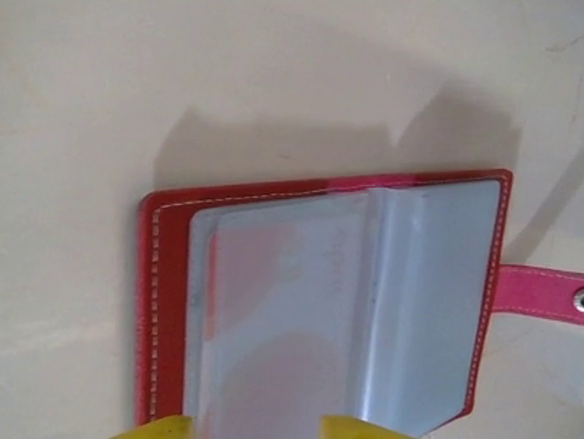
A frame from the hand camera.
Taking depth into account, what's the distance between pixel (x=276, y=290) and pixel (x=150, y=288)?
About 3.6 cm apart.
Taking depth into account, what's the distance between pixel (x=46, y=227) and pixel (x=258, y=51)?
About 6.5 cm apart.
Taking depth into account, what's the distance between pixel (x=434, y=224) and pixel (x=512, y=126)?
About 6.6 cm apart.
